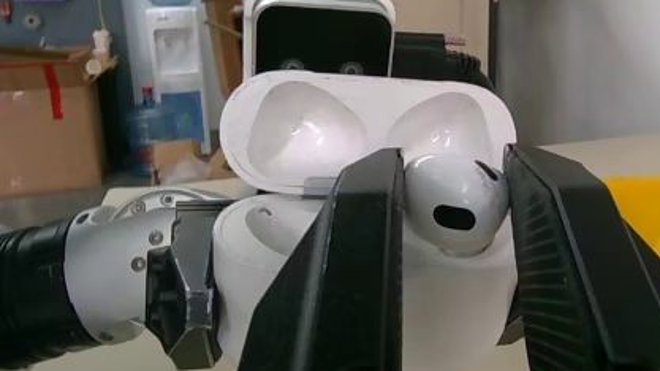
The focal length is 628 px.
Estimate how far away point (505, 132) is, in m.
0.130
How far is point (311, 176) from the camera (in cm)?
12.6
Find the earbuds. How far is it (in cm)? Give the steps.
Position in the image: (456, 195)
Endpoints: (455, 154), (455, 256)
Apparent span = 256 − 154 = 102 px
Physical span ≈ 1.6 cm
Distance = focal length × physical span / apparent span = 628 × 1.6 / 102 = 9.9 cm
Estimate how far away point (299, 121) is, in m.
0.131
